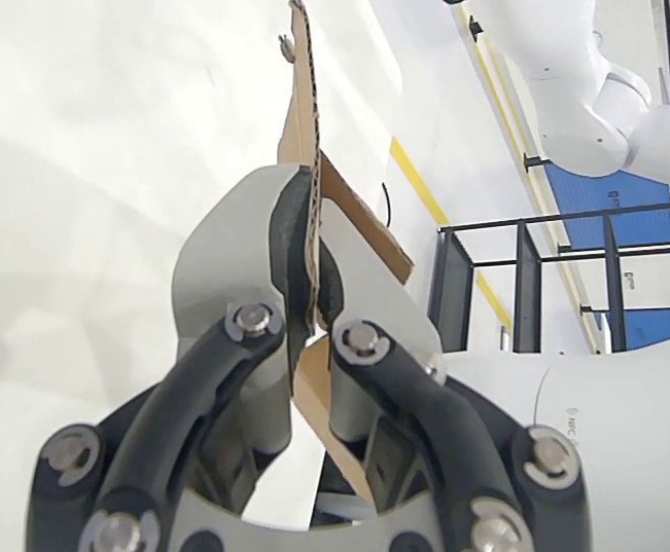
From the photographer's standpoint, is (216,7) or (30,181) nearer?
(30,181)

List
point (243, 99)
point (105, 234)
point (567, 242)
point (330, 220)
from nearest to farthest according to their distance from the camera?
point (330, 220) → point (105, 234) → point (243, 99) → point (567, 242)

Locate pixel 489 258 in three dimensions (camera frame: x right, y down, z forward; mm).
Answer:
(886, -102, 2878)

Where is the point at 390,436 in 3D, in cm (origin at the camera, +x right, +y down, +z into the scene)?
(0.9, 2.6, 8.5)

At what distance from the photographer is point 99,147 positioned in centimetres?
28.8

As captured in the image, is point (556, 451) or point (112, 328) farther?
point (112, 328)

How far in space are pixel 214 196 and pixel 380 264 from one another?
11.34 inches

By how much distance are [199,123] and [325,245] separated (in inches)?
11.36

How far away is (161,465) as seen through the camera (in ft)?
0.23

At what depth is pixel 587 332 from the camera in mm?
4545

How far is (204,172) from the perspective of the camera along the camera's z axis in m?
0.36

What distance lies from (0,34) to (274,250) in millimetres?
245

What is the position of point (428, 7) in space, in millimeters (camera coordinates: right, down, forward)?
(544, -1534, 2665)

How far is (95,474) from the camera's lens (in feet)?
0.24

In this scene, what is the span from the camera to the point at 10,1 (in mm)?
238

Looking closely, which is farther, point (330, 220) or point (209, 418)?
point (330, 220)

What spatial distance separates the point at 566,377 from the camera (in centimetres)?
56.6

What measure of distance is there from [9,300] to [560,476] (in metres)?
0.26

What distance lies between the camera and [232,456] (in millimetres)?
86

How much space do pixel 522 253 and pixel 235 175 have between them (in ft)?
6.36

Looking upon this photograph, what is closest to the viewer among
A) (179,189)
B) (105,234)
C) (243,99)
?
(105,234)

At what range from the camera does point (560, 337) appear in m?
3.88
